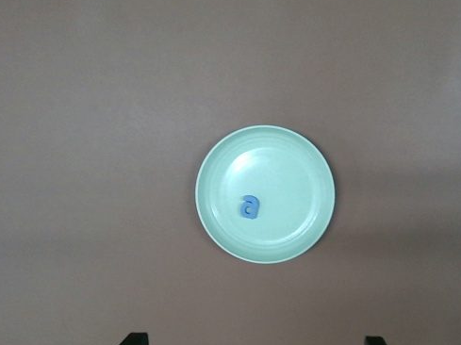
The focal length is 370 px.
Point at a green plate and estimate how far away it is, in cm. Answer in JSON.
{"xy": [265, 195], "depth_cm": 54.6}
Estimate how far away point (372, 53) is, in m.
0.513
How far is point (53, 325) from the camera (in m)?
0.594
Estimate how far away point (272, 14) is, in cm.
50.6
